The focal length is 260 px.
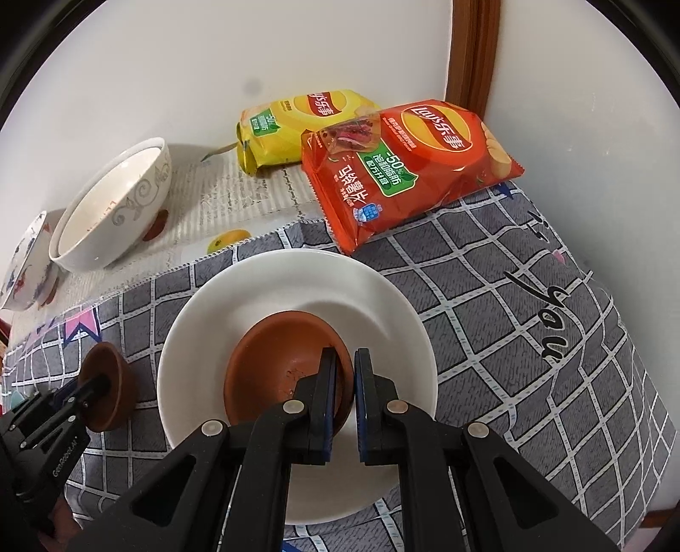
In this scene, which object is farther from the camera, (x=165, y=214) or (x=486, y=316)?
(x=165, y=214)

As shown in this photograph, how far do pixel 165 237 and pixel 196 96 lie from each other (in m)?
0.200

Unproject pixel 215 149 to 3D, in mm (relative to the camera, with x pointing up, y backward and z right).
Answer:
(201, -303, -186)

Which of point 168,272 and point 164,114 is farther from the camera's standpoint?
point 164,114

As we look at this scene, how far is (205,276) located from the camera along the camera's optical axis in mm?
183

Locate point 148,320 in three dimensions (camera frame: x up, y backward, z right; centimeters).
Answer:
(-2.5, -16.7, -15.8)

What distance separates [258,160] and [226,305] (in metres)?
0.174

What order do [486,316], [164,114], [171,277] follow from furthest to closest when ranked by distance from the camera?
[164,114] > [171,277] > [486,316]

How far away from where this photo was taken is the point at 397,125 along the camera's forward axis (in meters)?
0.179

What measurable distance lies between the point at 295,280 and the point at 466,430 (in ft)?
0.331

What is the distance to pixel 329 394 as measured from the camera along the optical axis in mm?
88

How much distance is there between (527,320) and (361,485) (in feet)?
0.490

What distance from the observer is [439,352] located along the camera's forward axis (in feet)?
0.488

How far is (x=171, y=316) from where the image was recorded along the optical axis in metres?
0.168

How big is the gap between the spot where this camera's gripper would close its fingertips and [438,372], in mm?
58

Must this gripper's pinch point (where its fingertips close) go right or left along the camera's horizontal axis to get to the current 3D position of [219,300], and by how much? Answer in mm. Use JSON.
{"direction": "left", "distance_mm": 64}

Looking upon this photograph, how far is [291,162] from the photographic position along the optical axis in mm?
263

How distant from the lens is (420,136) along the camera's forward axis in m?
0.177

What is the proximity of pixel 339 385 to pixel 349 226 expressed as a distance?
0.333 ft

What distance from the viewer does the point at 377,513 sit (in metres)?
0.095

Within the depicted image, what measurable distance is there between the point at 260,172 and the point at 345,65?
0.211 meters

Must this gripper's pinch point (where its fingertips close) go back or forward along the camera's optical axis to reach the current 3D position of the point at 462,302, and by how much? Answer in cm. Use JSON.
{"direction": "forward", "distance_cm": 3.3}

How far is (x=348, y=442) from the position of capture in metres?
0.117

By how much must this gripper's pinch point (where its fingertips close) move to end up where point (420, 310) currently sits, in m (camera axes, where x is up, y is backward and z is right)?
(0.023, -0.031, 0.046)

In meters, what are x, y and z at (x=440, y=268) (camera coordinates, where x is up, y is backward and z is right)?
(0.016, -0.185, 0.071)

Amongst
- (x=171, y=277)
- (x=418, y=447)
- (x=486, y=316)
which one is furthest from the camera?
(x=171, y=277)

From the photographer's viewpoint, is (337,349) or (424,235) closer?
(337,349)
